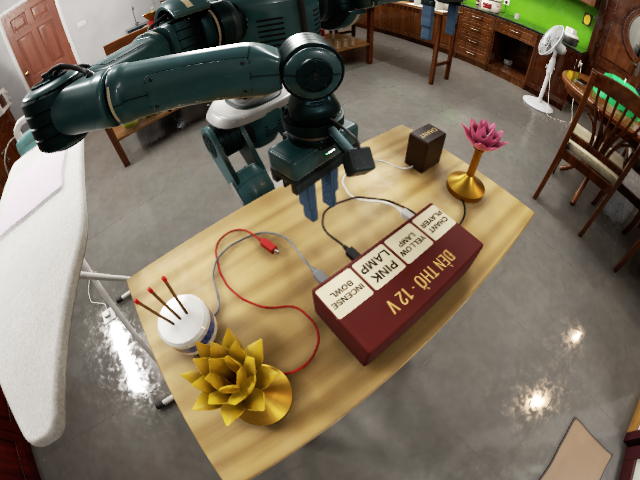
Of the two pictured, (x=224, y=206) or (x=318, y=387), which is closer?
(x=318, y=387)

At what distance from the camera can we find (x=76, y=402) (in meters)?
0.972

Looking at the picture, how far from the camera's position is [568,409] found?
859 mm

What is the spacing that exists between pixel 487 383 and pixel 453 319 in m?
0.331

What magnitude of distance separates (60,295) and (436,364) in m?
1.243

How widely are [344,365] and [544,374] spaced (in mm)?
1239

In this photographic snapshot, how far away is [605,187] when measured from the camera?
1.151 meters

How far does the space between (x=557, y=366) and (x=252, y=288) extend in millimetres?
1426

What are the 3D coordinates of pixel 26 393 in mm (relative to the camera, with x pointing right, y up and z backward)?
(-452, -237, -253)

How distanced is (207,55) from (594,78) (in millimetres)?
1740

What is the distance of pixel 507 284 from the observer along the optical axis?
1.280 meters

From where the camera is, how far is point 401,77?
107.48 inches

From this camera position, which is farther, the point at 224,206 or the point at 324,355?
the point at 224,206

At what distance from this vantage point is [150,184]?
1875 millimetres

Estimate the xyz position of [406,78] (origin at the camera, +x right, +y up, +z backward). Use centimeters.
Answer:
(90.4, 168.9, -271.5)

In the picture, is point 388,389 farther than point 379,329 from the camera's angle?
Yes

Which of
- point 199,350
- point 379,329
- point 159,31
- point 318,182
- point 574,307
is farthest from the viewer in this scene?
point 574,307

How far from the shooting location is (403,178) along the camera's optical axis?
23.09 inches

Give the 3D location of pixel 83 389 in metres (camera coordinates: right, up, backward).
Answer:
(-1.174, -0.742, -1.018)

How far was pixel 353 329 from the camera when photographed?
1.097 feet

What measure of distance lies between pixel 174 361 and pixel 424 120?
237.8 cm

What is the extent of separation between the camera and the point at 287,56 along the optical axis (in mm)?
233

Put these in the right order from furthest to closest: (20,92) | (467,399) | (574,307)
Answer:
1. (20,92)
2. (574,307)
3. (467,399)
